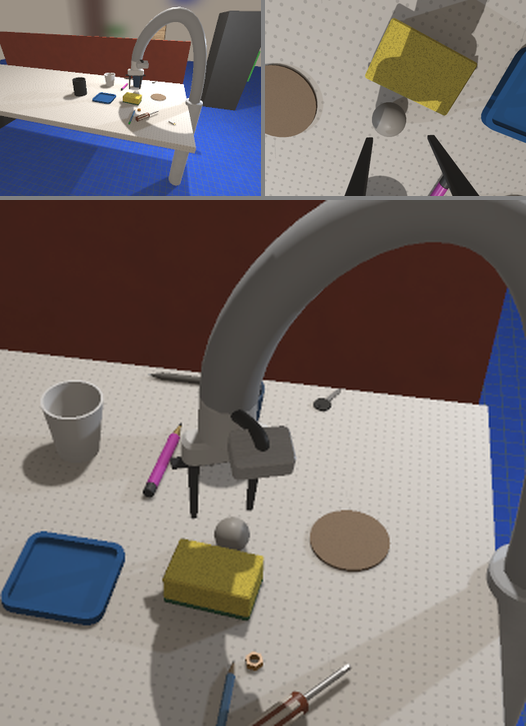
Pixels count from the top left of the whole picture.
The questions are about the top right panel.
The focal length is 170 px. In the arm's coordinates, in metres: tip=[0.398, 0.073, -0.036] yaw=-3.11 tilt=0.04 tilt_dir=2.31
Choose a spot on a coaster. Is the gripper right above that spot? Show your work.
Coaster: at (277, 100)
Going straight down, the gripper lands at: (398, 132)
Offset right in the image ≈ -0.143 m
Offset up in the image ≈ 0.033 m
Image right, in the arm's axes = (cos(yaw), sin(yaw)) = (cos(-3.11), sin(-3.11)) = (-1.000, -0.032)
Image up, in the arm's axes = (-sin(yaw), cos(yaw)) = (0.032, -1.000)
Move = offset right × image right + offset up × image up = -0.143 × (-1.000, -0.032) + 0.033 × (0.032, -1.000) = (0.144, -0.028) m
New position = tip + move = (0.398, 0.073) + (0.144, -0.028) = (0.542, 0.045) m
Distance to move = √(0.144² + (-0.028)²) = 0.147 m
Lined up (within 0.02 m)? 0.147 ≥ 0.02, so no
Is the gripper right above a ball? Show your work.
Ball: at (388, 119)
Going straight down, the gripper lands at: (398, 132)
Offset right in the image ≈ -0.010 m
Offset up in the image ≈ 0.017 m
Image right, in the arm's axes = (cos(yaw), sin(yaw)) = (cos(-3.11), sin(-3.11)) = (-1.000, -0.032)
Image up, in the arm's axes = (-sin(yaw), cos(yaw)) = (0.032, -1.000)
Move = offset right × image right + offset up × image up = -0.010 × (-1.000, -0.032) + 0.017 × (0.032, -1.000) = (0.011, -0.017) m
New position = tip + move = (0.398, 0.073) + (0.011, -0.017) = (0.409, 0.056) m
Distance to move = √(0.011² + (-0.017)²) = 0.02025 m
Lined up (within 0.02 m)? 0.02025 ≥ 0.02, so no
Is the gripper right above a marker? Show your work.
Marker: at (438, 191)
Going straight down, the gripper lands at: (398, 132)
Offset right in the image ≈ 0.055 m
Offset up in the image ≈ -0.106 m
Image right, in the arm's axes = (cos(yaw), sin(yaw)) = (cos(-3.11), sin(-3.11)) = (-1.000, -0.032)
Image up, in the arm's axes = (-sin(yaw), cos(yaw)) = (0.032, -1.000)
Move = offset right × image right + offset up × image up = 0.055 × (-1.000, -0.032) + (-0.106) × (0.032, -1.000) = (-0.058, 0.104) m
New position = tip + move = (0.398, 0.073) + (-0.058, 0.104) = (0.340, 0.177) m
Distance to move = √((-0.058)² + 0.104²) = 0.119 m
Lined up (within 0.02 m)? 0.119 ≥ 0.02, so no
